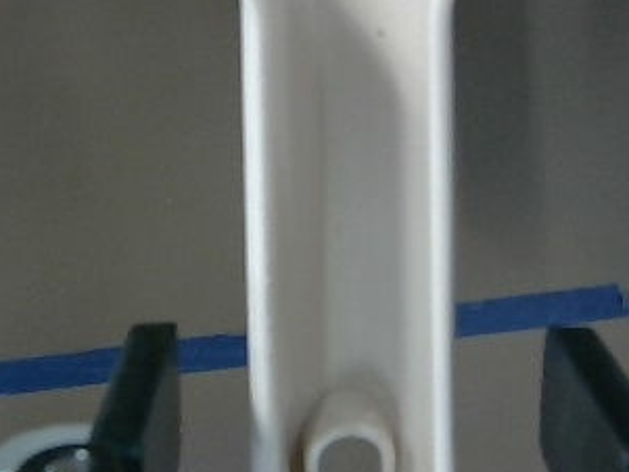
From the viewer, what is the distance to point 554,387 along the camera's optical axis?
0.141 m

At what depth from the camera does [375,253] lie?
0.502ft

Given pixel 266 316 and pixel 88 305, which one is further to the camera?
pixel 88 305

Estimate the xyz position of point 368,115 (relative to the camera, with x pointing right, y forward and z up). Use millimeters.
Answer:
(9, 151, 19)

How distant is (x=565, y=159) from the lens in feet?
0.681

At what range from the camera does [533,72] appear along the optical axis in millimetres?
200

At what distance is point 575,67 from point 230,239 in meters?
0.081

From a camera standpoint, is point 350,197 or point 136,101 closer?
point 350,197

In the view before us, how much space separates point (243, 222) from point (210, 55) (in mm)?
37

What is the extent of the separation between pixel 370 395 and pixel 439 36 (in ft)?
0.188

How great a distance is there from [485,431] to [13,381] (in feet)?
0.358

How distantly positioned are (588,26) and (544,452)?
9.3cm

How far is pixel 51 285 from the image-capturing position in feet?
0.694

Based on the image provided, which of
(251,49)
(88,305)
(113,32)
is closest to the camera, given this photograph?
(251,49)

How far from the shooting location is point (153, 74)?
195mm

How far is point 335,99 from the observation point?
0.152 m

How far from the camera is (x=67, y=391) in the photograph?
0.222 m

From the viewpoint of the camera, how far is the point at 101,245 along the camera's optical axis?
0.209 meters

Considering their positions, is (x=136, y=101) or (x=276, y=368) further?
(x=136, y=101)

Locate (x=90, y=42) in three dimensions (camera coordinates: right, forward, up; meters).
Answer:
(-0.045, 0.191, 0.039)

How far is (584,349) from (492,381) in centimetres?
9.3

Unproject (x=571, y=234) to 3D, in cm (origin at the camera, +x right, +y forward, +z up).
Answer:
(5.6, 21.4, 0.0)

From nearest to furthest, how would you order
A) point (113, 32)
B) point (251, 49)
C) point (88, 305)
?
point (251, 49), point (113, 32), point (88, 305)
